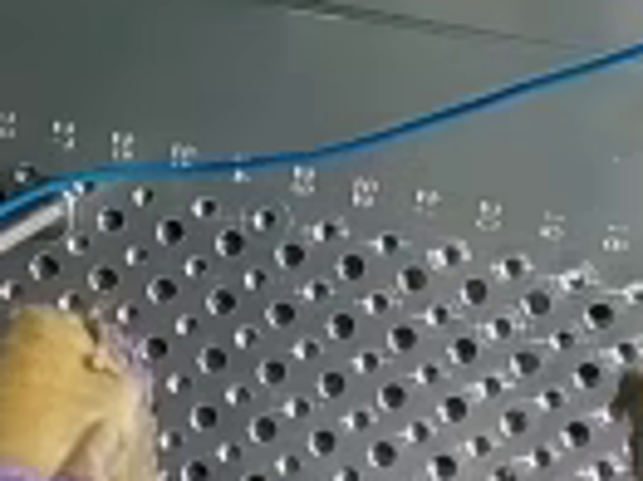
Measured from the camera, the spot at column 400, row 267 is forty-seven centimetres away.
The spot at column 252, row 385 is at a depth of forty-nine centimetres.
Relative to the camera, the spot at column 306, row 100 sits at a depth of forty-six centimetres.
